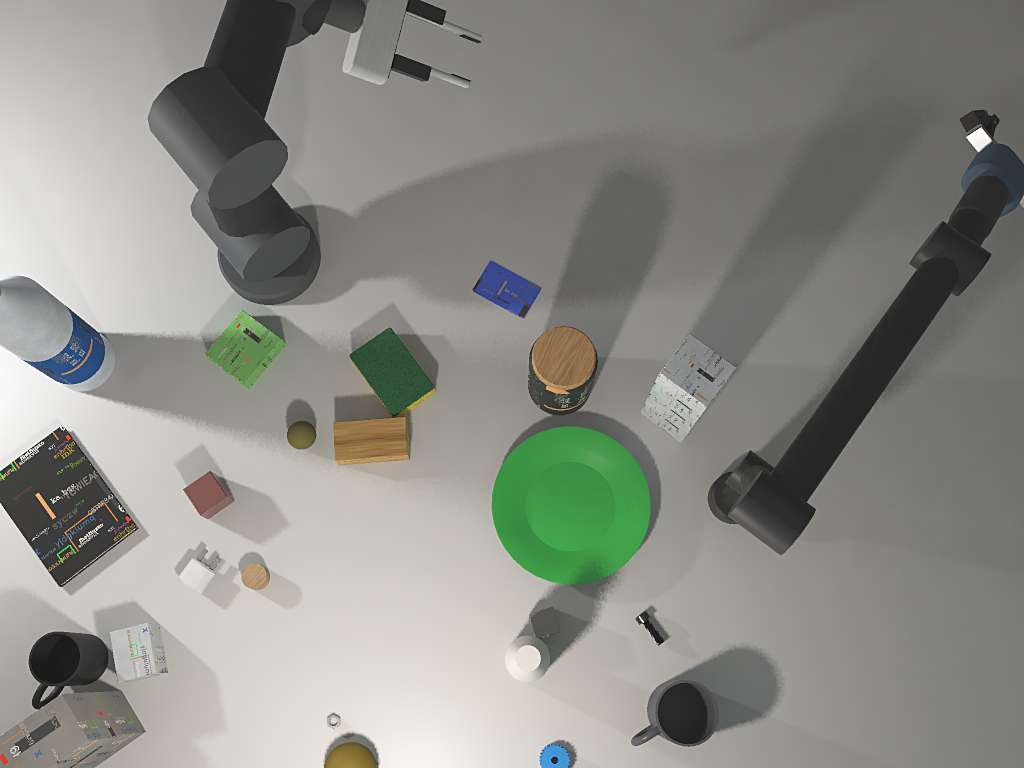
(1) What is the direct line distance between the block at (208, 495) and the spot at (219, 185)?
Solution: The distance is about 0.5 m.
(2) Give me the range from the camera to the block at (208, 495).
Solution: Looks like 1.5 m.
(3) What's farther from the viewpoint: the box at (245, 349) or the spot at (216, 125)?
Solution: I think the box at (245, 349).
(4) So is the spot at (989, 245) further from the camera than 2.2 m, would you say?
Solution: no
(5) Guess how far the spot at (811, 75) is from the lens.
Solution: 1.7 m from the camera.
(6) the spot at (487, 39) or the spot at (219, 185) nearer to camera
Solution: The spot at (219, 185) is closest.
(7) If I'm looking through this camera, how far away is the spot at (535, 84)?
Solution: That's 1.7 m.
